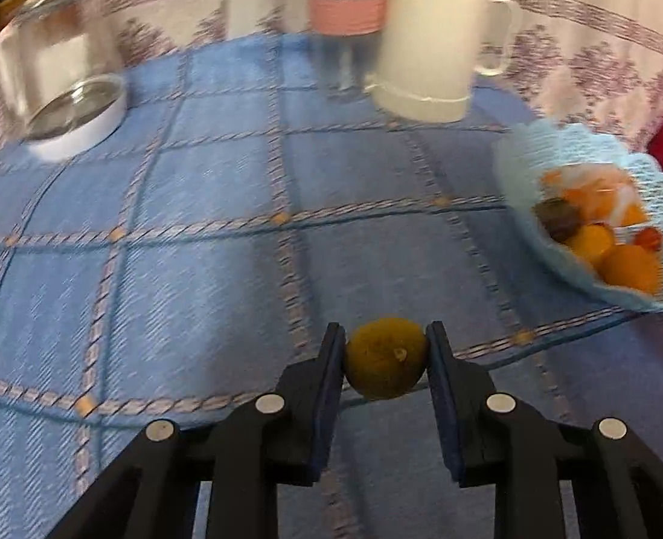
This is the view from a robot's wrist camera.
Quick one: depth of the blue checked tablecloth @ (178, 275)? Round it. 23 cm.
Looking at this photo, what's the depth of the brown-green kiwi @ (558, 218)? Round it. 19 cm.
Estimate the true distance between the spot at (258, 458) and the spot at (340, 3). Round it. 39 cm.
